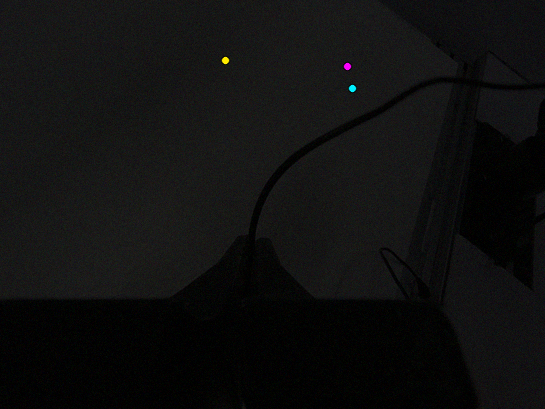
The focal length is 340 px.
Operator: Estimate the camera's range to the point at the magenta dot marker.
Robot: The point at the magenta dot marker sits 40.8 cm from the camera.
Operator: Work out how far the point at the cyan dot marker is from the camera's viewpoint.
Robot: The point at the cyan dot marker has a depth from the camera of 39.5 cm.
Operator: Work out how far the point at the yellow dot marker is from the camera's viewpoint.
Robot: The depth of the point at the yellow dot marker is 33.7 cm.
